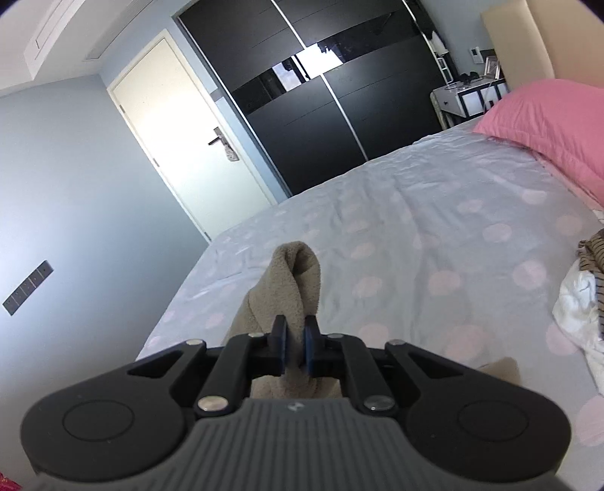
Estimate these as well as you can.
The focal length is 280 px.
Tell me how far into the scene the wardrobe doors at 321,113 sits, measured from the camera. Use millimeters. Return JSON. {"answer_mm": 2043}
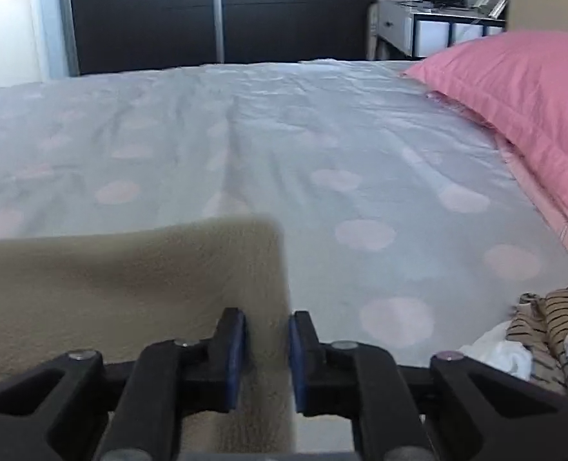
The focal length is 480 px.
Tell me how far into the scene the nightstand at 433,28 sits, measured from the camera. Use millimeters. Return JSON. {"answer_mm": 1421}
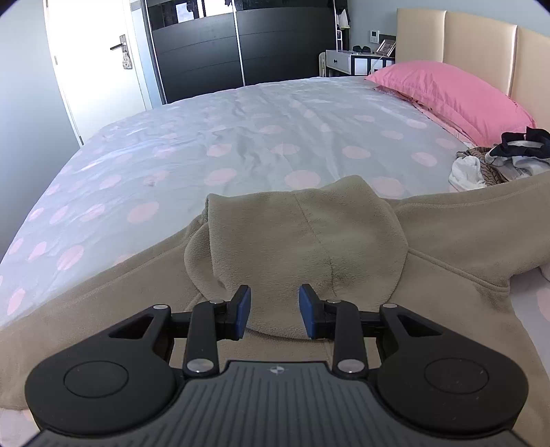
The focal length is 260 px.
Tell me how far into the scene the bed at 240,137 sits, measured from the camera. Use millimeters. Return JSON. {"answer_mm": 698}
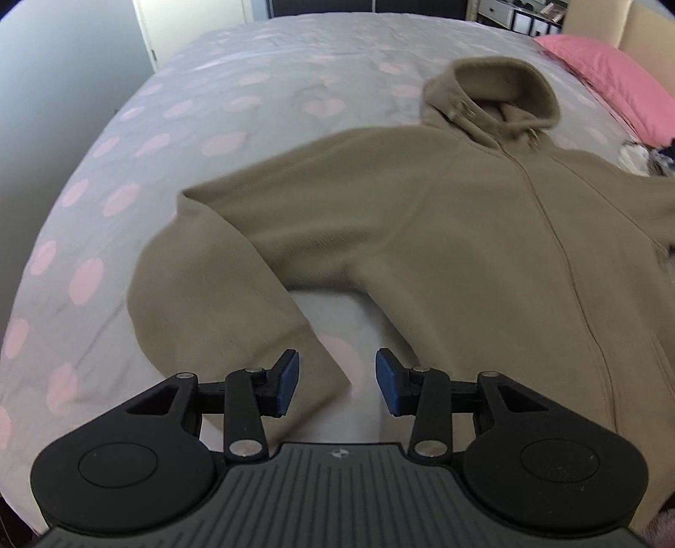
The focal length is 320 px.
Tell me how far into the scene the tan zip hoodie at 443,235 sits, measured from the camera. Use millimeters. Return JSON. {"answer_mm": 321}
